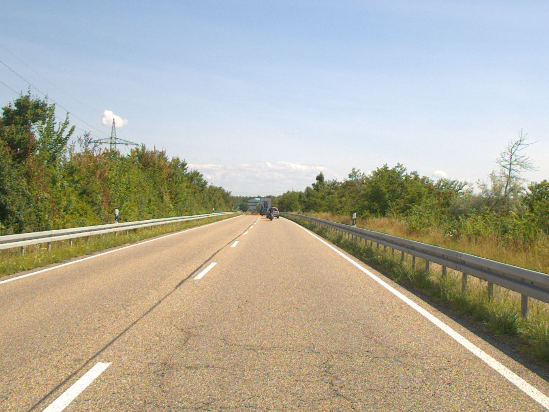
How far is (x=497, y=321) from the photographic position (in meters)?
7.95

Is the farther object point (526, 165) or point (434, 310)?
point (526, 165)

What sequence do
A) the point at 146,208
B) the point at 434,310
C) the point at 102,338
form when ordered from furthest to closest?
1. the point at 146,208
2. the point at 434,310
3. the point at 102,338

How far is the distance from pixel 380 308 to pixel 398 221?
1239 inches

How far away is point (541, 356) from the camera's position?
6.49 meters

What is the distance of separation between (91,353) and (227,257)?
12.9m

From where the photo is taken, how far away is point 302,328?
828 centimetres

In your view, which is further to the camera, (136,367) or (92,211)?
(92,211)

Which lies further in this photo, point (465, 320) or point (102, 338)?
point (465, 320)

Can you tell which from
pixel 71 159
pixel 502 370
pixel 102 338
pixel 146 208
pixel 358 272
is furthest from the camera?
pixel 146 208

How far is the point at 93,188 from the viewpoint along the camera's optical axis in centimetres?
3615

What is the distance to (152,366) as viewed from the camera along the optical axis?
636cm

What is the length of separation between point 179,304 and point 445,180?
49.8 metres

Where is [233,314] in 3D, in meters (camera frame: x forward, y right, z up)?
(9.29, -0.57, -1.47)

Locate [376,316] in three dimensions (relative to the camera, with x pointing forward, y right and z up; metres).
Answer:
(9.11, 1.42, -1.47)

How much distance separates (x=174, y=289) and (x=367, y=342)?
18.3 feet

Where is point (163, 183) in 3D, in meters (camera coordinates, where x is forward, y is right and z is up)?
(56.72, -9.50, 1.80)

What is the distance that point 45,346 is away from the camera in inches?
287

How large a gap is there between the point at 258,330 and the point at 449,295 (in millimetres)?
3626

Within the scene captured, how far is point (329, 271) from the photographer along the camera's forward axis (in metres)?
15.5

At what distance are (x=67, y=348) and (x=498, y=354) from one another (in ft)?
15.0

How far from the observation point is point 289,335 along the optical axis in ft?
25.7

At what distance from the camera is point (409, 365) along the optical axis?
6.33 meters
